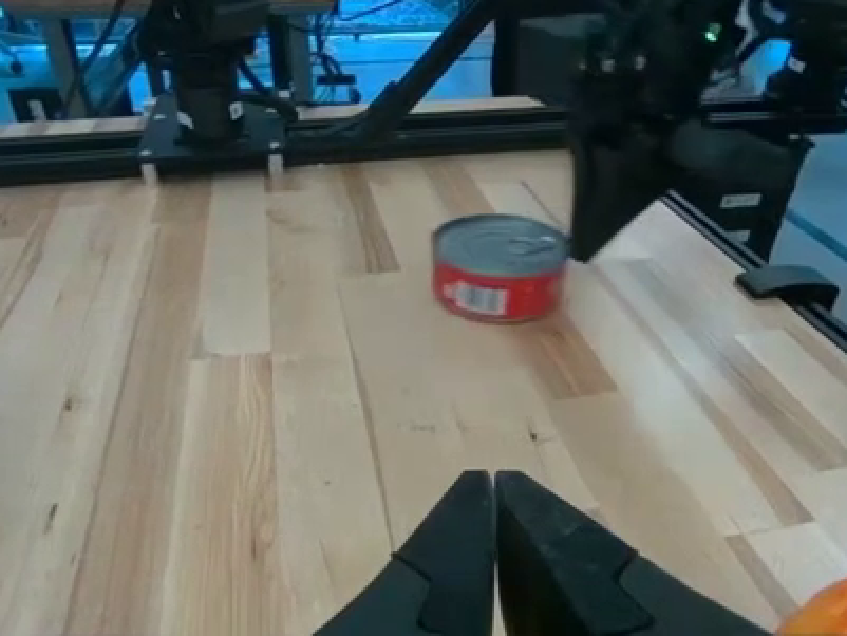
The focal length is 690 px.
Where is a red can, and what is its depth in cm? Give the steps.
Pixel: (499, 275)
Edge pixels: (434, 268), (565, 268)
Size in the image = 565 − 434 = 131 px
Real size ≈ 7.7 cm
Depth = focal length × real size ÷ size in the image = 690 × 7.7 ÷ 131 = 40.6 cm
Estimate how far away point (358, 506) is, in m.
0.292
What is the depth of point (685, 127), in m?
0.330
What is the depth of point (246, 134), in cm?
60.5
